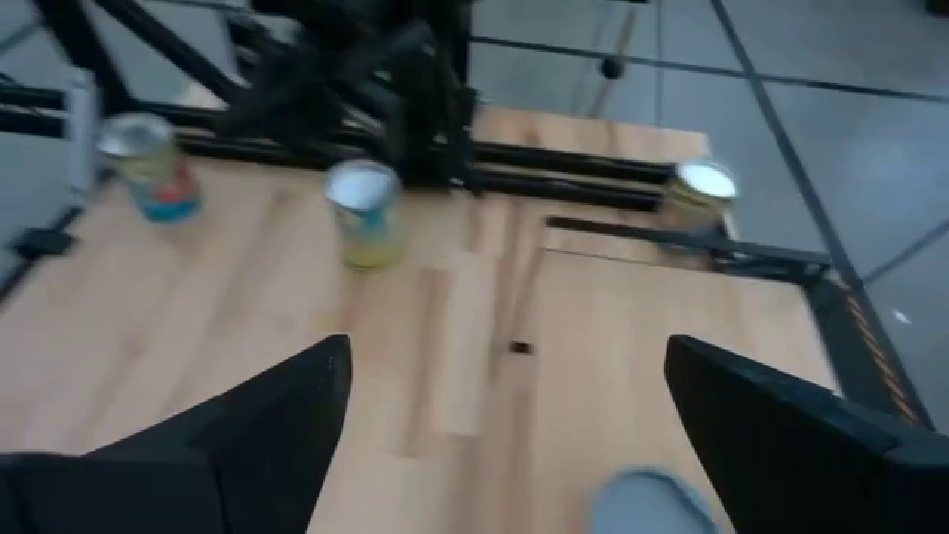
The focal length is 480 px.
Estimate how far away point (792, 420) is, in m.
0.07
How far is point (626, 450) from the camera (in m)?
0.27
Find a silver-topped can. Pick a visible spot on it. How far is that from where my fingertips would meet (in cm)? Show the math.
Where the fingertips would meet: pixel (519, 352), depth ≈ 10.9 cm
Silver-topped can: pixel (700, 198), depth ≈ 48.8 cm
Ahead = object depth − fingertip depth = 48.8 − 10.9 = 37.9 cm
Right of the fingertips ≈ 22.1 cm
Down from the fingertips ≈ -9.2 cm
Distance = √(ahead² + right² + down²) = √(37.9² + 22.1² + (-9.2)²) = 44.8 cm
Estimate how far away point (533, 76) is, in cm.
232.8
